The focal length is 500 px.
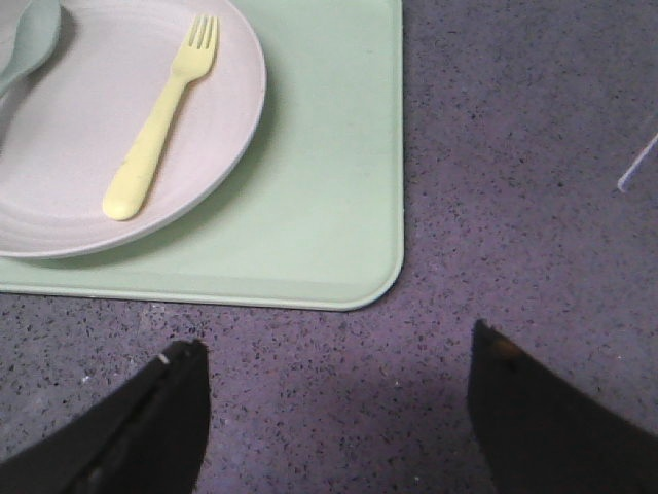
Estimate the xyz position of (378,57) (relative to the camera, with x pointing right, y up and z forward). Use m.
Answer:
(0.037, 0.125, 0.358)

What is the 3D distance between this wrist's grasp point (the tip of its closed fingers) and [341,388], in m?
0.145

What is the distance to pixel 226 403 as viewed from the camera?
0.827 ft

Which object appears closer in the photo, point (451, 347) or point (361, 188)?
point (451, 347)

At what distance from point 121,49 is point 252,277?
0.198 metres

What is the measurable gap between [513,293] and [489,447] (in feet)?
0.616

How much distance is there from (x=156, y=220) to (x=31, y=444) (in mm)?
121

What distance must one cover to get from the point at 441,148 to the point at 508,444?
25.1 centimetres

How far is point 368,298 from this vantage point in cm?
26.6

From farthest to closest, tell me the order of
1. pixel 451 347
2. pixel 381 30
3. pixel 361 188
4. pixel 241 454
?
1. pixel 381 30
2. pixel 361 188
3. pixel 451 347
4. pixel 241 454

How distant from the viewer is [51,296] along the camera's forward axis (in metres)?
0.278

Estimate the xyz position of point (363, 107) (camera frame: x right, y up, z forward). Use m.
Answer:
(0.025, 0.085, 0.337)

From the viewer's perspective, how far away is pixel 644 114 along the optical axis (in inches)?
13.22

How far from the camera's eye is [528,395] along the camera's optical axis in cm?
8.5

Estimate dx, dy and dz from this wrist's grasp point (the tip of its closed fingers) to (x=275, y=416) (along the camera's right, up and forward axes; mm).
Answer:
(-28, -57, 132)

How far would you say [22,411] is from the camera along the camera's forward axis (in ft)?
0.823

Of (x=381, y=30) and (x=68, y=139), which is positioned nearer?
(x=68, y=139)

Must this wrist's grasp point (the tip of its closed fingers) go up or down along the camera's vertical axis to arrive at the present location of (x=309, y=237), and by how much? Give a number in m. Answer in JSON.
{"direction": "up", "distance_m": 0.031}

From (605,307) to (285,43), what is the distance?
266 mm

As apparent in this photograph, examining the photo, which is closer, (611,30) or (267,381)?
(267,381)

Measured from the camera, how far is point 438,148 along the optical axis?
0.324 m

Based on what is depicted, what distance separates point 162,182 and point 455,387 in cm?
20.3

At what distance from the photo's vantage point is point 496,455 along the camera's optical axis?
0.101 meters

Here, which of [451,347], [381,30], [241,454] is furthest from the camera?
[381,30]

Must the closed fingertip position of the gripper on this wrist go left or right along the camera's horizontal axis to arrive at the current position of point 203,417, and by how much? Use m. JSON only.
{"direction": "left", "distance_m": 0.030}

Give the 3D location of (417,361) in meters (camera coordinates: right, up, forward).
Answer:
(0.047, -0.065, 0.261)

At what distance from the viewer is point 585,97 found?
343 mm
